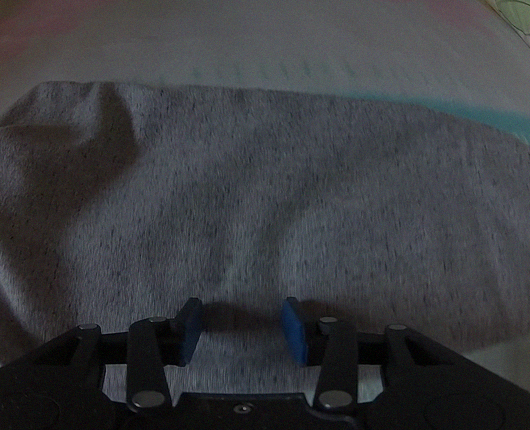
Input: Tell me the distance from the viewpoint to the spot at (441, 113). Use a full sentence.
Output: The spot at (441, 113) has a depth from the camera of 23 centimeters.
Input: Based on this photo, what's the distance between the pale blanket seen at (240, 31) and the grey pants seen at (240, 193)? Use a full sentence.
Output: A straight line from the pale blanket seen at (240, 31) to the grey pants seen at (240, 193) would be 20 centimeters long.
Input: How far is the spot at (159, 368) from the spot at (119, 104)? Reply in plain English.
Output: Straight-line distance, the spot at (159, 368) to the spot at (119, 104): 20 centimeters.
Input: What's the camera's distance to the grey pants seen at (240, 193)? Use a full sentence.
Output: The distance from the camera to the grey pants seen at (240, 193) is 17 centimeters.
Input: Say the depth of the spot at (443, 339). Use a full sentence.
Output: Along the camera's viewing axis, the spot at (443, 339) is 15 centimeters out.
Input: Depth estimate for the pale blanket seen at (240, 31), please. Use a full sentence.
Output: The z-distance from the camera to the pale blanket seen at (240, 31) is 28 centimeters.
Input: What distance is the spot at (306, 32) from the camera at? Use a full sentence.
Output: Along the camera's viewing axis, the spot at (306, 32) is 28 centimeters out.
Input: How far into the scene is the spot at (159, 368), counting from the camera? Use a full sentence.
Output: The camera sees the spot at (159, 368) at a depth of 7 centimeters.
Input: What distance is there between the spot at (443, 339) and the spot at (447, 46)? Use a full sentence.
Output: Measured in 3D, the distance from the spot at (443, 339) to the spot at (447, 46) is 33 centimeters.
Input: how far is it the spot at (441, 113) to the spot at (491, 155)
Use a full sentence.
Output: Going straight from the spot at (441, 113) to the spot at (491, 155) covers 6 centimeters.
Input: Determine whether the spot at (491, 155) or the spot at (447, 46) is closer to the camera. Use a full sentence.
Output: Between the spot at (491, 155) and the spot at (447, 46), the one that comes first in depth is the spot at (491, 155).
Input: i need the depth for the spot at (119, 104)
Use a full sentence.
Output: From where the picture was taken, the spot at (119, 104) is about 20 centimeters away.
